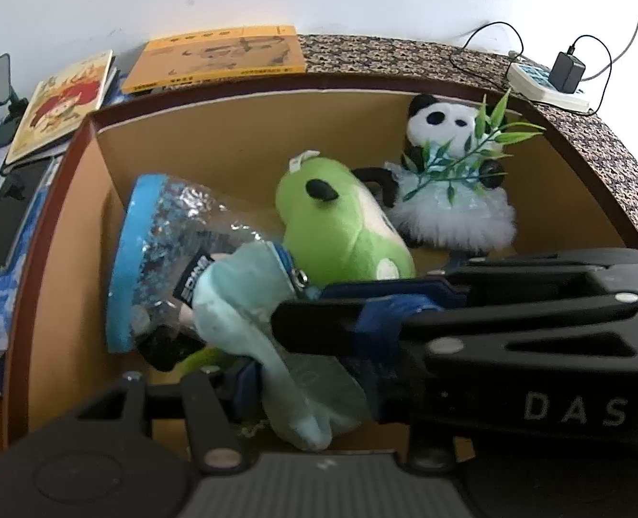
Of the yellow book near (222, 58) and point (487, 348), is the latter farther from the camera?
[1] Yes [2] No
Answer: [2]
Which of the two, the power strip near (548, 84) or the picture book near (69, 103), is further from the camera?
[1] the power strip [2] the picture book
Answer: [1]
Is point (520, 65) nearer to the point the photo was taken from than the cardboard box near (232, 151)?
[1] Yes [2] No
Answer: [2]
Let me know the depth of point (324, 120).
[1] 35.1 cm [2] 53.7 cm [3] 15.0 cm [4] 23.0 cm
Answer: [4]
Depth of point (355, 30) from the viewer?
[1] 116.0 cm [2] 54.7 cm
Answer: [2]
How big is the depth gap between point (130, 90) and point (76, 341)?
[1] 36.2 cm [2] 25.4 cm
Answer: [2]
